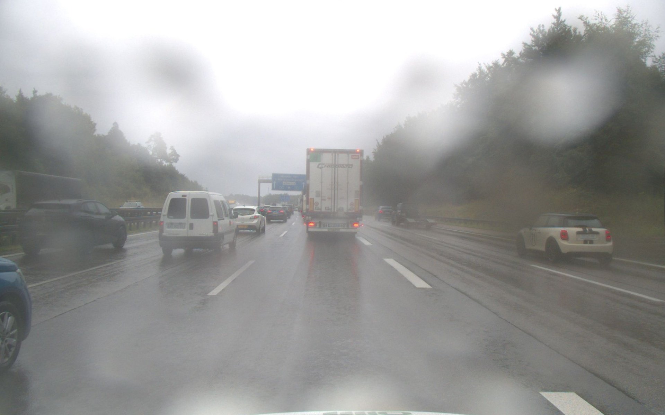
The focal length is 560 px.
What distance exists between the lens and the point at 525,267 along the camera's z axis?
48.2 feet

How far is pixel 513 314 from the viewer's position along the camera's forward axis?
805 centimetres

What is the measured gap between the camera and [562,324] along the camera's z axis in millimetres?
7335

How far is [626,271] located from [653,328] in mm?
8167

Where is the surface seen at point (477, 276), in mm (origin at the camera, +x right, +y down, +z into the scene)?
(3012, 1504, 12120)

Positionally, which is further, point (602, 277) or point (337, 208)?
point (337, 208)

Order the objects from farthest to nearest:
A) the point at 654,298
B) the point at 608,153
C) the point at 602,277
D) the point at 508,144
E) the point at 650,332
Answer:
the point at 508,144 → the point at 608,153 → the point at 602,277 → the point at 654,298 → the point at 650,332

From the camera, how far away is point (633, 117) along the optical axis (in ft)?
119

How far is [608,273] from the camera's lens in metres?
13.3

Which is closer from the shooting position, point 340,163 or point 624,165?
point 340,163

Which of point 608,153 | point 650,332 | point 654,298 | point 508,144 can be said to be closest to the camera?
point 650,332

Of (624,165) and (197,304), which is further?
(624,165)

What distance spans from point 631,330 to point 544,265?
7.93 m

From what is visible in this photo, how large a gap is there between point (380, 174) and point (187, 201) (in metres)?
11.1

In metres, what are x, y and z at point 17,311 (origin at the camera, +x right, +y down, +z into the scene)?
(-2.86, 0.92, 4.99)

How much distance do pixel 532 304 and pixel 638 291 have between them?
299 cm

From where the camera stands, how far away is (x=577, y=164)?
37.6m

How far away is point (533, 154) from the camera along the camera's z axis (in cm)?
5110

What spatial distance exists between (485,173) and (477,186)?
1279cm

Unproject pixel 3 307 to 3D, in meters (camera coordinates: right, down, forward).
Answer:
(-2.89, 0.85, 4.83)

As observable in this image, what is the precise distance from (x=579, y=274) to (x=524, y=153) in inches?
1774

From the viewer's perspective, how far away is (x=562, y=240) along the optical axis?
15695 mm

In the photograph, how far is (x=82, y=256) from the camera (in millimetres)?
15789
